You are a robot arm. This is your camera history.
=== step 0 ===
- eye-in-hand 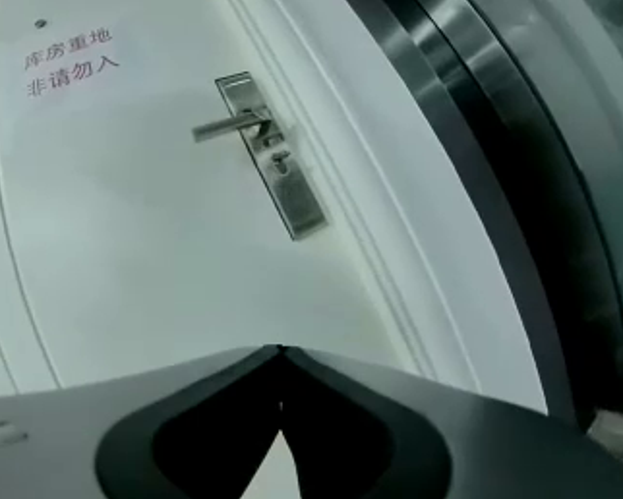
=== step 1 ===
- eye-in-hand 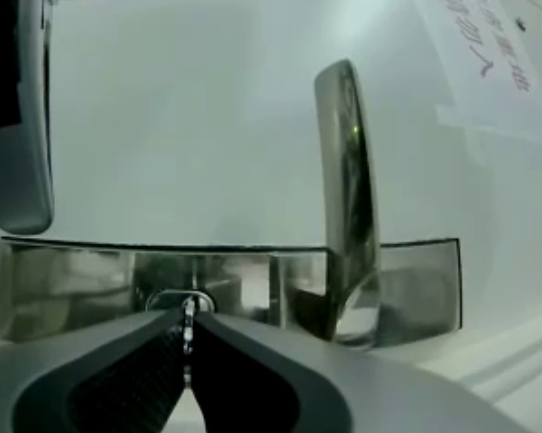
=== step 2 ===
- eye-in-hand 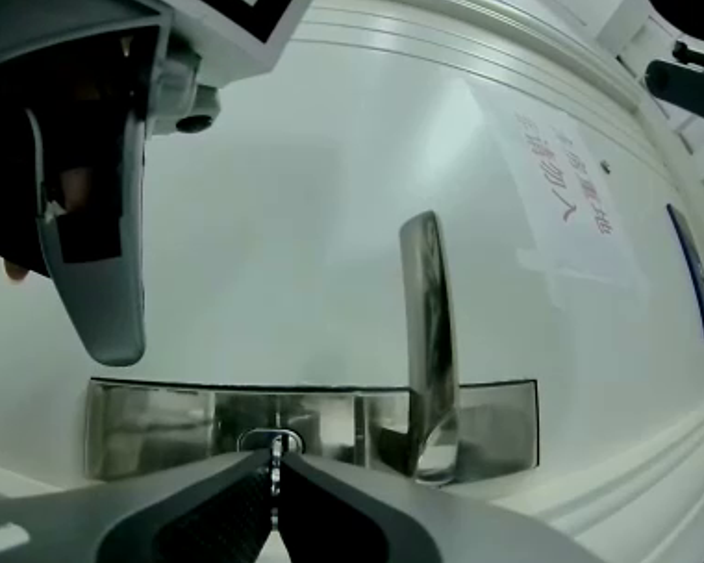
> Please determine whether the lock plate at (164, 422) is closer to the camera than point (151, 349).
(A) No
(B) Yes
B
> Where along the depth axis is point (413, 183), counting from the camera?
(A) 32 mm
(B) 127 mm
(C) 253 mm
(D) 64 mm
C
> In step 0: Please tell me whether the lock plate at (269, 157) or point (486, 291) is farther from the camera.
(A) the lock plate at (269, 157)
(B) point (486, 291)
B
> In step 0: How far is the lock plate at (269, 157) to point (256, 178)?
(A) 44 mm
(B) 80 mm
A
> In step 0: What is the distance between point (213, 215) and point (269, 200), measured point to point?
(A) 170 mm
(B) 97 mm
B
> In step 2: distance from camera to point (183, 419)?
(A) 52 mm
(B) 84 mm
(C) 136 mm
C
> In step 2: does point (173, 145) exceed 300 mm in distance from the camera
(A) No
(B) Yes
A
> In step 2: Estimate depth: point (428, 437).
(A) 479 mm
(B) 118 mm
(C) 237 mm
B
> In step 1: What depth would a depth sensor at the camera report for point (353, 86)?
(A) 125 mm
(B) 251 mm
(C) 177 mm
A
